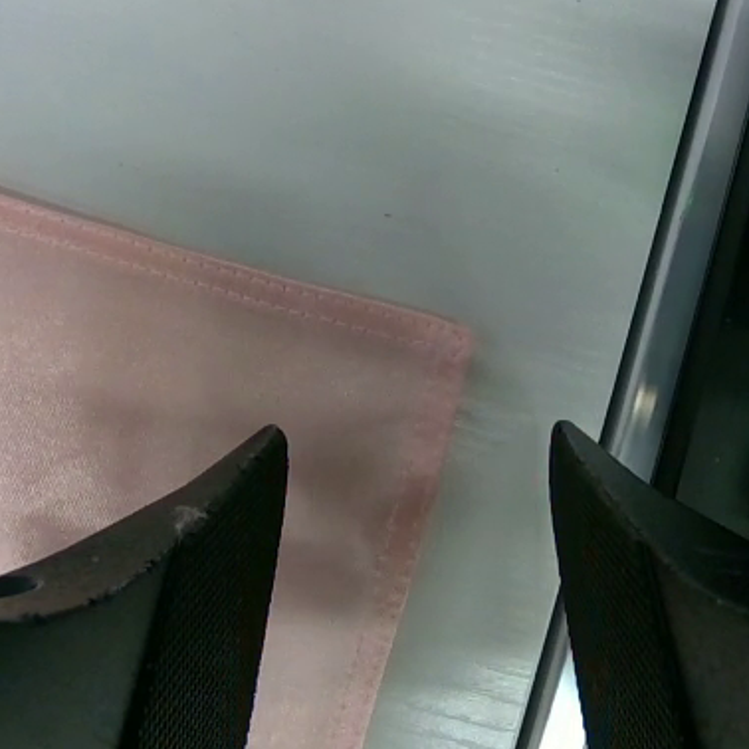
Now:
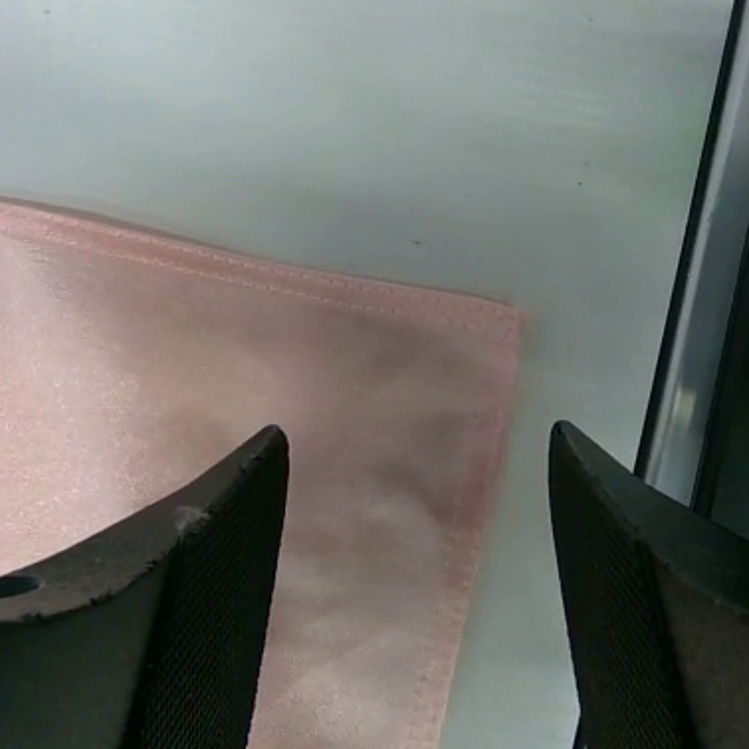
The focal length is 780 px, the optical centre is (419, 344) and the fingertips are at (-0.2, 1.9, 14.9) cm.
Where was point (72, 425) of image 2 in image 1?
out of view
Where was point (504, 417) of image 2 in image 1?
[449, 427]
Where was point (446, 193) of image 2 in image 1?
[408, 179]
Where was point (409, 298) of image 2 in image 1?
[353, 308]
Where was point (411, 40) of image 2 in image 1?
[382, 2]
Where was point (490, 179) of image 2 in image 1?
[459, 163]
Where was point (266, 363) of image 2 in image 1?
[187, 364]
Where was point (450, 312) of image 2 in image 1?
[396, 325]
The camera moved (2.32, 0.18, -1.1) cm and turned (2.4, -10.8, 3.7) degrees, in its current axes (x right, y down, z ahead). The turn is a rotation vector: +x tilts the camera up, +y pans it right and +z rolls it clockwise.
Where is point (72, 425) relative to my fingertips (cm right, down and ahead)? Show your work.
Same point in image 1: out of view, so can't triangulate
Depth ≈ 17.8 cm
Right of the camera = (x − centre x) × depth ÷ focal length = (72 − 419) × 17.8 ÷ 780 = -7.9 cm
Down from the camera = (y − centre y) × depth ÷ focal length = (425 − 344) × 17.8 ÷ 780 = 1.8 cm
From the fingertips = (right, down, depth) − fingertips = (-7.9, 1.8, 17.8) − (-0.2, 1.9, 14.9) = (-7.7, -0.1, 2.9) cm
Between the fingers? no
